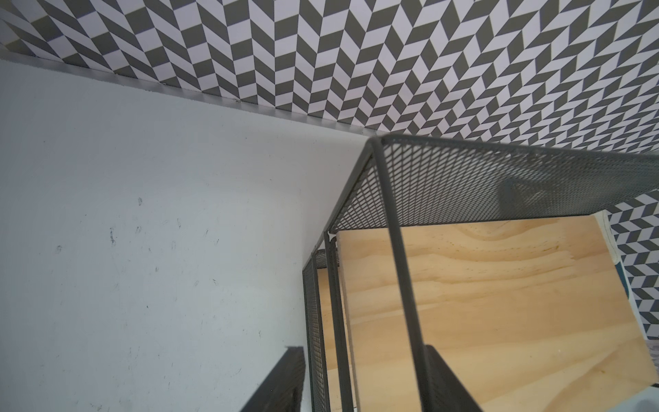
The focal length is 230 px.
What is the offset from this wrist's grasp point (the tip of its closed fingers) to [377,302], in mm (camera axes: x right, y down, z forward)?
(22, 3, 59)

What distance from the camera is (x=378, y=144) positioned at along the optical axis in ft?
0.283

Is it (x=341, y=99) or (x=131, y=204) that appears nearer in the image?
(x=131, y=204)

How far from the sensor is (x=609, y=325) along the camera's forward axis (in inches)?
8.17

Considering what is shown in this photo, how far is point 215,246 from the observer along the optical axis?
0.276 metres

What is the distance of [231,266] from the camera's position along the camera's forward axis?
276 mm

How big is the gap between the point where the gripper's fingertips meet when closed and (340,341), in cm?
5.3

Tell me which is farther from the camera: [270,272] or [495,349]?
[270,272]

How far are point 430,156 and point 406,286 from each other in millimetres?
58

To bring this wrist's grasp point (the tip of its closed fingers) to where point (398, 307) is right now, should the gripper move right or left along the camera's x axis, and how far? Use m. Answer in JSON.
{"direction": "right", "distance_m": 0.037}

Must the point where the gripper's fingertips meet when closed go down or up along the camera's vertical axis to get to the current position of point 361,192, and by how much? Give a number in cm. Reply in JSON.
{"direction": "up", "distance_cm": 6.2}

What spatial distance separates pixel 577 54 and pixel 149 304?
0.596 meters

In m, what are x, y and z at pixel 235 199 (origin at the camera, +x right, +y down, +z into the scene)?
(-0.140, -0.020, 0.299)

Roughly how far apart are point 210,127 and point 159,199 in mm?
110

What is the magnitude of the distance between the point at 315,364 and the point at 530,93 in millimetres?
474

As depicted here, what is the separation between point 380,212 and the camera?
0.498ft

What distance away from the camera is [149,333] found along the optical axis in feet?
0.775

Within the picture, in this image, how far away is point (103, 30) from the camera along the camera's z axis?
25.5 cm

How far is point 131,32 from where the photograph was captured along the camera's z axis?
0.842 feet

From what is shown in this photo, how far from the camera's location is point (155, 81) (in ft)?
1.016

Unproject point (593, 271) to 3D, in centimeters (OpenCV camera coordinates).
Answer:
(24.2, 4.9, 22.3)

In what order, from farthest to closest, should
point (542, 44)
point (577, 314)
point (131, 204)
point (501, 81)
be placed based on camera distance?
point (501, 81), point (542, 44), point (131, 204), point (577, 314)

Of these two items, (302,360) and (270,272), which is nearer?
(302,360)

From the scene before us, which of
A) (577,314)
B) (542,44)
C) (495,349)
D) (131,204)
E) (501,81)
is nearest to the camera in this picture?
(495,349)

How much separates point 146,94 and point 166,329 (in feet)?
0.907

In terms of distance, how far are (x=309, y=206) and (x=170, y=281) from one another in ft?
0.589

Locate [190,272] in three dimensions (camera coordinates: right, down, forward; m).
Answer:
(-0.174, 0.060, 0.261)
